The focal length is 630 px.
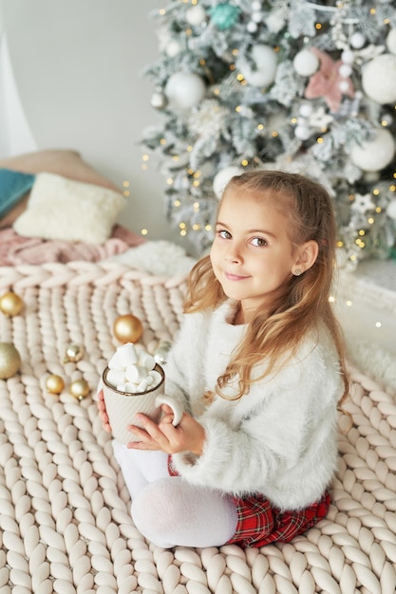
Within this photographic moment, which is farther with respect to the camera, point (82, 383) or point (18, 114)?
point (18, 114)

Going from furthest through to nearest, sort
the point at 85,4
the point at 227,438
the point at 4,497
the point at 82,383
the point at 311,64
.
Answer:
the point at 85,4
the point at 311,64
the point at 82,383
the point at 4,497
the point at 227,438

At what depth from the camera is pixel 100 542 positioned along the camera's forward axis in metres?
1.03

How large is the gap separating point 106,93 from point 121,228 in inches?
27.1

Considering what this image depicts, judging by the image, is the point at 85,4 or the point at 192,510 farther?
the point at 85,4

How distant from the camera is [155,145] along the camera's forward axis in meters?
2.13

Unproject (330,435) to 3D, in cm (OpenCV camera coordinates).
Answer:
(22, 23, 104)

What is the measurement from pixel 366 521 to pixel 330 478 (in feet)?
0.30

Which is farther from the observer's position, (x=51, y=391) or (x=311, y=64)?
(x=311, y=64)

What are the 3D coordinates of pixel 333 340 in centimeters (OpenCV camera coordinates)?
(22, 7, 101)

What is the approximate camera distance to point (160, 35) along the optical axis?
81.3 inches

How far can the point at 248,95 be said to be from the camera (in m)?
1.93

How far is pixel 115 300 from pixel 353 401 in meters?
0.69

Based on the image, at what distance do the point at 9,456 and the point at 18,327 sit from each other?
1.48ft

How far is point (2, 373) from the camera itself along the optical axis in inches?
53.4

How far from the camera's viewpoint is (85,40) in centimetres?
244

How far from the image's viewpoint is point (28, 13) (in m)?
2.34

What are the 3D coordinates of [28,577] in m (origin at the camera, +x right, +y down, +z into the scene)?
(-0.26, 0.43, 0.96)

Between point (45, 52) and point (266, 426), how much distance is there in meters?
1.97

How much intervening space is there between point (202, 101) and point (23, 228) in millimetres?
699

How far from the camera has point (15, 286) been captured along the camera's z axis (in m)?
1.69

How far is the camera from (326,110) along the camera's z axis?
1888 millimetres

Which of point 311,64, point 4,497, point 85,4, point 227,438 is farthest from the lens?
point 85,4
